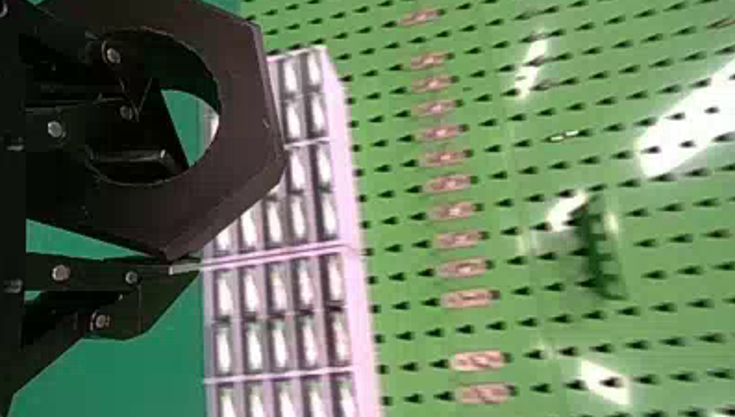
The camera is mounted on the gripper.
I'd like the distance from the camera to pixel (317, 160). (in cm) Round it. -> 61cm.
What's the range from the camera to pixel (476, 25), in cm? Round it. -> 78cm.
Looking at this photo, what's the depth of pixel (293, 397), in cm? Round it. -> 53cm.
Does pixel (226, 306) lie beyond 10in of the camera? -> Yes.
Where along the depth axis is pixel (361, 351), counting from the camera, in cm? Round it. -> 58cm.
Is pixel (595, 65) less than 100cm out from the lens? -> Yes.
